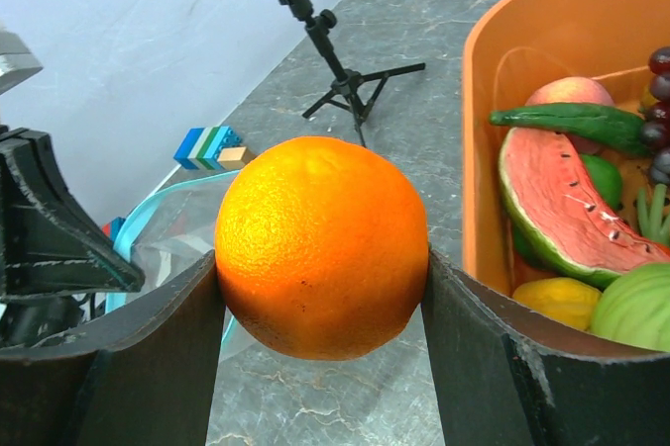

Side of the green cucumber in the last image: right.
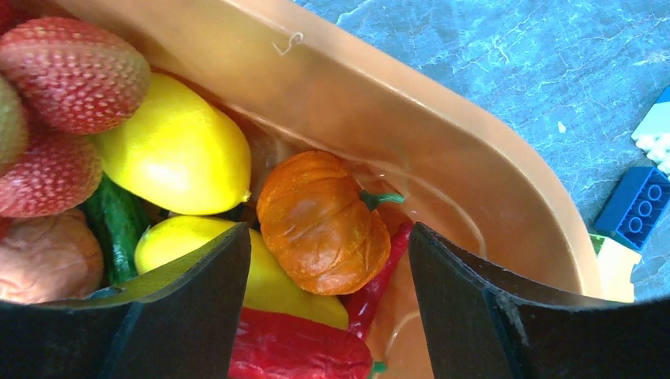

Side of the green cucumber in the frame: left.
